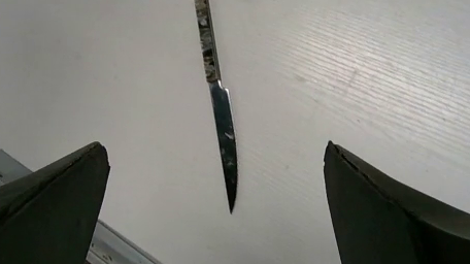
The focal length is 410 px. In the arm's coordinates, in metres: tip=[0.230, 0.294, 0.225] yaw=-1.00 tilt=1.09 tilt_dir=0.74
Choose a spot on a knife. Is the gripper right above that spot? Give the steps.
Knife: at (219, 93)
Going straight down, the gripper lands at: (303, 170)
Offset right in the image ≈ -0.076 m
Offset up in the image ≈ 0.072 m
Image right, in the arm's axes = (cos(yaw), sin(yaw)) = (cos(-1.00), sin(-1.00)) = (0.540, -0.841)
Image up, in the arm's axes = (-sin(yaw), cos(yaw)) = (0.841, 0.540)
Move = offset right · image right + offset up · image up = -0.076 · (0.540, -0.841) + 0.072 · (0.841, 0.540) = (0.020, 0.103) m
Target = tip + move = (0.230, 0.294) + (0.020, 0.103) = (0.250, 0.397) m
Distance to move = √(0.020² + 0.103²) = 0.105 m
Lined up (within 0.02 m)? 0.105 ≥ 0.02, so no
